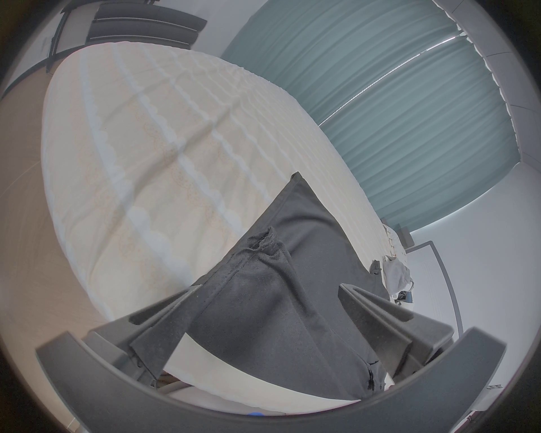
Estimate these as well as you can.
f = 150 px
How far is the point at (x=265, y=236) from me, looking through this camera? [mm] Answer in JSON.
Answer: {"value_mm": 173}
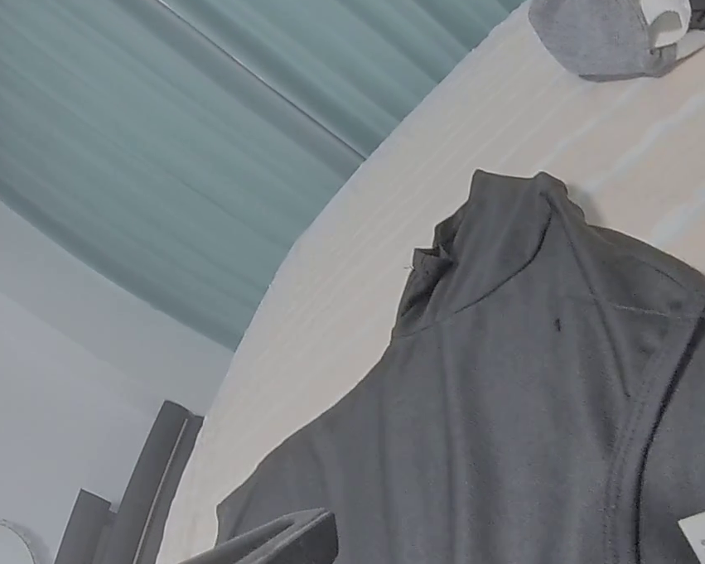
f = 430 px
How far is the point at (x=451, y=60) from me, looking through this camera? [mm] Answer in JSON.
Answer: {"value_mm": 1446}
